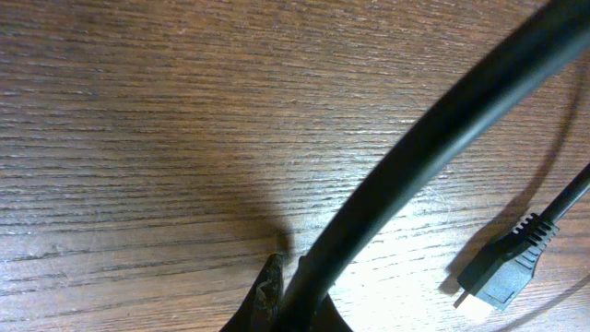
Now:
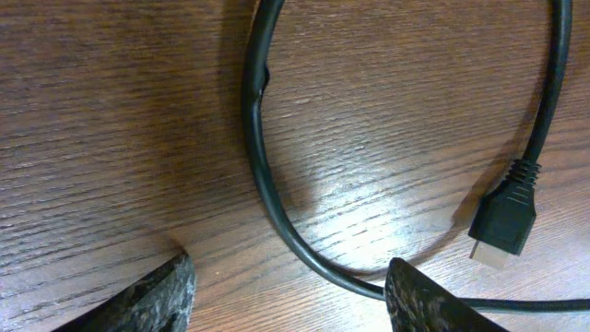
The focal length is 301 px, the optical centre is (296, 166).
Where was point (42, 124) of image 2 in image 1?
[174, 93]
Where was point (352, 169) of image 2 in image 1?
[430, 196]
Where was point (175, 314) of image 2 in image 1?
on the gripper
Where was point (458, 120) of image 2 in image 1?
[539, 169]
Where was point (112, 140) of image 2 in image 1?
[229, 122]
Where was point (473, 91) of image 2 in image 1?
[561, 144]
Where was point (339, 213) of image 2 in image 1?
[405, 236]
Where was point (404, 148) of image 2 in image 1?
[482, 185]
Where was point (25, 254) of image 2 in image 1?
[121, 214]
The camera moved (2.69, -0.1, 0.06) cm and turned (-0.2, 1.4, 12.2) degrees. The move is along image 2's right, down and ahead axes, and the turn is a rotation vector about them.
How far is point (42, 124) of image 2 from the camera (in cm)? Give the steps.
In image 1: (174, 93)
Lens distortion: small
Without the rotation = (174, 93) rotated by (0.2, -1.4, -12.2) degrees = (152, 120)
Parallax in x = 152 - 42 = 110 px
Pixels from centre = 152 - 296 = -144 px
Depth = (focal length · move right - pixels from centre · move ahead) / parallax = (301 · 2.69 - (-144) · 0.06) / 110 = (809.69 - (-8.64)) / 110 = 818.33 / 110 = 7.4 cm
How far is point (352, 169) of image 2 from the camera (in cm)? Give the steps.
In image 1: (430, 196)
Lens distortion: small
Without the rotation = (430, 196) rotated by (0.2, -1.4, -12.2) degrees = (424, 167)
Parallax in x = 424 - 352 = 72 px
Pixels from centre = 424 - 296 = 128 px
Depth = (focal length · move right - pixels from centre · move ahead) / parallax = (301 · 2.69 - 128 · 0.06) / 72 = (809.69 - 7.68) / 72 = 802.01 / 72 = 11.1 cm
